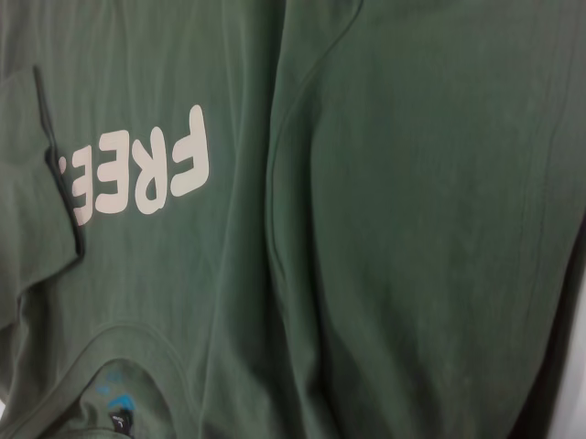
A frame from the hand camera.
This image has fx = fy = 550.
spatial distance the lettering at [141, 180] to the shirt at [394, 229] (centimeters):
18.3
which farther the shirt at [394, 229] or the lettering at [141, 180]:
lettering
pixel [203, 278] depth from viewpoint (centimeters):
29.4
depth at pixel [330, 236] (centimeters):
23.5
